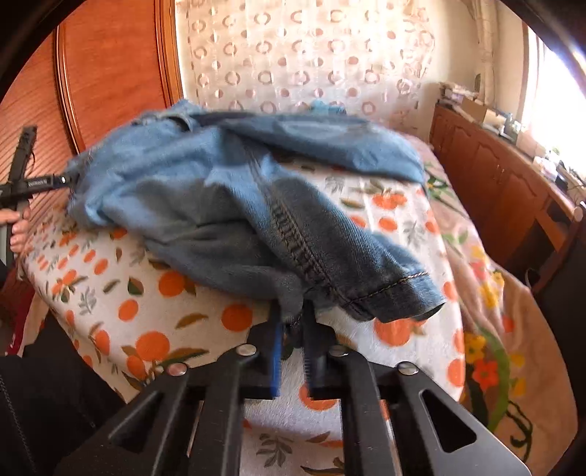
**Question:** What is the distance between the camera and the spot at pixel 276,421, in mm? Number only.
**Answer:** 105

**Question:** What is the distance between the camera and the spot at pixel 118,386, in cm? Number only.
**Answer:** 10.8

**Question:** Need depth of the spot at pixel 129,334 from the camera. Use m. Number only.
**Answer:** 0.137

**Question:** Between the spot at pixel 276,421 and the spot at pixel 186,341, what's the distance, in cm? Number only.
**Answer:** 8.0

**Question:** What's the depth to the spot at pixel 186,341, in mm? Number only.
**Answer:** 139

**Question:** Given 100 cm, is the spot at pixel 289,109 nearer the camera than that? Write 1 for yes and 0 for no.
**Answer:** 0

